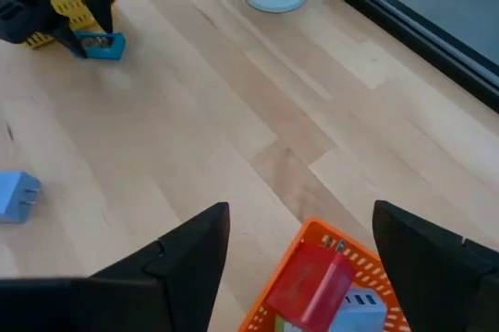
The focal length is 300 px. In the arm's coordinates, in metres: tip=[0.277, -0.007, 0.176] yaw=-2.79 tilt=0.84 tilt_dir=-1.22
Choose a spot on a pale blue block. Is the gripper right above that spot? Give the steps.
Pale blue block: pixel (11, 188)
Spot straight below the gripper: (289, 270)
Offset right in the picture: about -0.261 m
Offset up in the picture: about 0.075 m
Picture right, in the arm's axes = (cos(yaw), sin(yaw)) = (cos(-2.79), sin(-2.79)) = (-0.939, -0.344)
Picture up, in the arm's axes = (-sin(yaw), cos(yaw)) = (0.344, -0.939)
Move = offset right * picture right + offset up * picture up = -0.261 * (-0.939, -0.344) + 0.075 * (0.344, -0.939) = (0.271, 0.019) m
New position = tip + move = (0.277, -0.007) + (0.271, 0.019) = (0.548, 0.012) m
Distance to move = sqrt(0.271^2 + 0.019^2) = 0.272 m
Lined up (within 0.02 m)? 0.272 >= 0.02, so no
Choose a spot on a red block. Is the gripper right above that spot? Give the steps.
Red block: pixel (312, 284)
Spot straight below the gripper: (289, 270)
Offset right in the picture: about 0.015 m
Offset up in the picture: about -0.012 m
Picture right, in the arm's axes = (cos(yaw), sin(yaw)) = (cos(-2.79), sin(-2.79)) = (-0.939, -0.344)
Picture up, in the arm's axes = (-sin(yaw), cos(yaw)) = (0.344, -0.939)
Move = offset right * picture right + offset up * picture up = 0.015 * (-0.939, -0.344) + (-0.012) * (0.344, -0.939) = (-0.018, 0.006) m
New position = tip + move = (0.277, -0.007) + (-0.018, 0.006) = (0.259, -0.001) m
Distance to move = sqrt((-0.018)^2 + 0.006^2) = 0.019 m
Lined up (within 0.02 m)? 0.019 < 0.02, so yes
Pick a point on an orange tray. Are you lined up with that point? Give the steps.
Orange tray: pixel (317, 233)
Spot straight below the gripper: (289, 270)
Offset right in the picture: about 0.024 m
Offset up in the picture: about 0.032 m
Picture right, in the arm's axes = (cos(yaw), sin(yaw)) = (cos(-2.79), sin(-2.79)) = (-0.939, -0.344)
Picture up, in the arm's axes = (-sin(yaw), cos(yaw)) = (0.344, -0.939)
Move = offset right * picture right + offset up * picture up = 0.024 * (-0.939, -0.344) + 0.032 * (0.344, -0.939) = (-0.012, -0.038) m
New position = tip + move = (0.277, -0.007) + (-0.012, -0.038) = (0.265, -0.045) m
Distance to move = sqrt((-0.012)^2 + (-0.038)^2) = 0.040 m
Lined up (within 0.02 m)? 0.040 >= 0.02, so no
